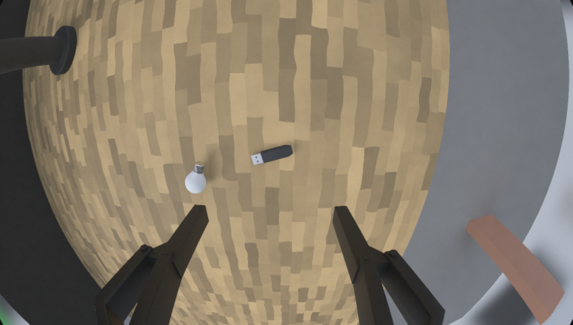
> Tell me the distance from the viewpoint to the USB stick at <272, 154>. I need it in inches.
9.1 in
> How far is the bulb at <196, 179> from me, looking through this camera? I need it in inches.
8.9 in
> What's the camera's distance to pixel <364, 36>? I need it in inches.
7.4 in
